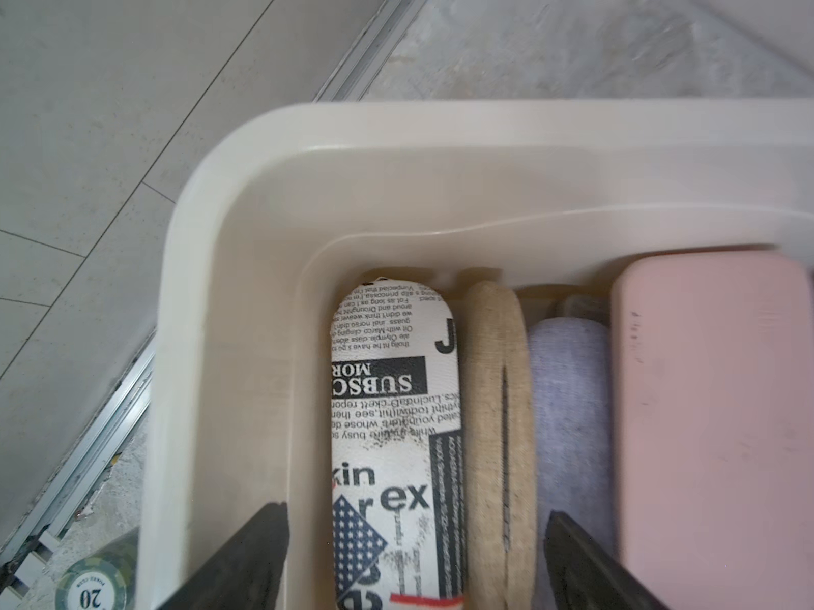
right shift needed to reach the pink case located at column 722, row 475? Yes.
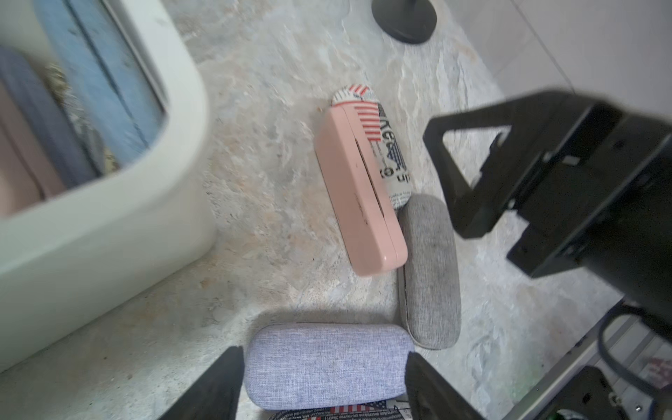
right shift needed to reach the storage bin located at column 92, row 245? No.
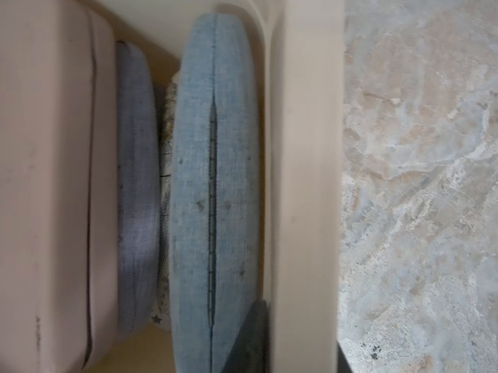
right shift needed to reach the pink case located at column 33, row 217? No.
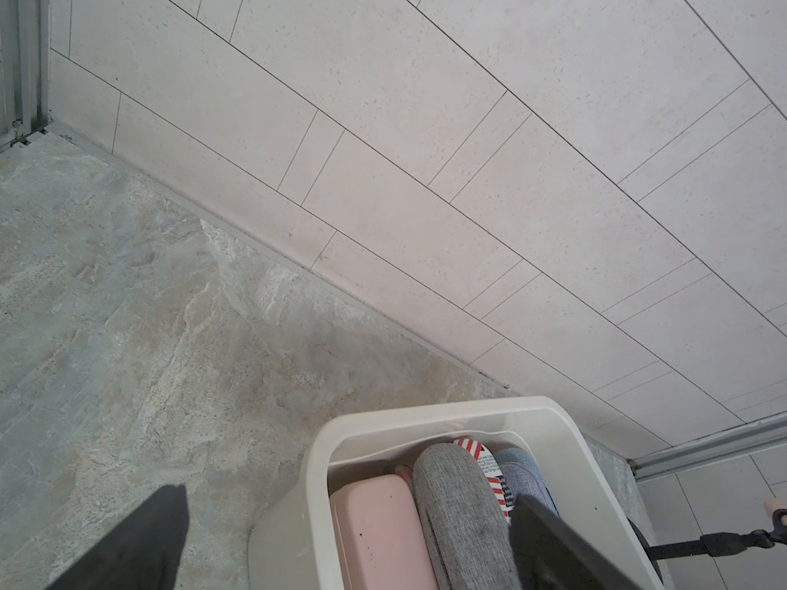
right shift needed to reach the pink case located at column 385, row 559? Yes.
